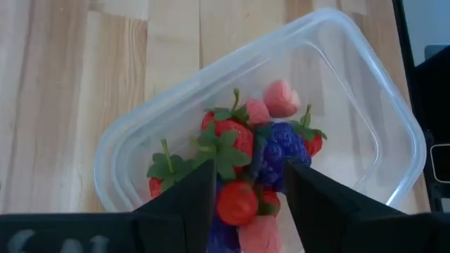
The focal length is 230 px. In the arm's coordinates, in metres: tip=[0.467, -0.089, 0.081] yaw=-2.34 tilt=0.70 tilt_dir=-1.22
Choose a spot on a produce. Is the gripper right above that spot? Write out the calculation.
Produce: at (242, 143)
Spot straight below the gripper: (230, 172)
Offset right in the image ≈ 0.008 m
Offset up in the image ≈ 0.018 m
Image right, in the arm's axes = (cos(yaw), sin(yaw)) = (cos(-2.34), sin(-2.34)) = (-0.696, -0.718)
Image up, in the arm's axes = (-sin(yaw), cos(yaw)) = (0.718, -0.696)
Move = offset right × image right + offset up × image up = 0.008 × (-0.696, -0.718) + 0.018 × (0.718, -0.696) = (0.007, -0.018) m
New position = tip + move = (0.467, -0.089) + (0.007, -0.018) = (0.474, -0.107) m
Length of the move = √(0.007² + (-0.018)²) = 0.019 m
Lined up (within 0.02 m)? 0.019 < 0.02, so yes
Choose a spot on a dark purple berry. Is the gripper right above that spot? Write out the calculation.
Dark purple berry: at (280, 152)
Spot straight below the gripper: (230, 172)
Offset right in the image ≈ 0.037 m
Offset up in the image ≈ 0.015 m
Image right, in the arm's axes = (cos(yaw), sin(yaw)) = (cos(-2.34), sin(-2.34)) = (-0.696, -0.718)
Image up, in the arm's axes = (-sin(yaw), cos(yaw)) = (0.718, -0.696)
Move = offset right × image right + offset up × image up = 0.037 × (-0.696, -0.718) + 0.015 × (0.718, -0.696) = (-0.015, -0.037) m
New position = tip + move = (0.467, -0.089) + (-0.015, -0.037) = (0.452, -0.126) m
Length of the move = √((-0.015)² + (-0.037)²) = 0.040 m
Lined up (within 0.02 m)? 0.040 ≥ 0.02, so no
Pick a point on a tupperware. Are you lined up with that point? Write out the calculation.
Tupperware: at (365, 105)
Spot straight below the gripper: (230, 172)
Offset right in the image ≈ 0.183 m
Offset up in the image ≈ 0.084 m
Image right, in the arm's axes = (cos(yaw), sin(yaw)) = (cos(-2.34), sin(-2.34)) = (-0.696, -0.718)
Image up, in the arm's axes = (-sin(yaw), cos(yaw)) = (0.718, -0.696)
Move = offset right × image right + offset up × image up = 0.183 × (-0.696, -0.718) + 0.084 × (0.718, -0.696) = (-0.067, -0.190) m
New position = tip + move = (0.467, -0.089) + (-0.067, -0.190) = (0.400, -0.279) m
Length of the move = √((-0.067)² + (-0.190)²) = 0.201 m
Lined up (within 0.02 m)? 0.201 ≥ 0.02, so no
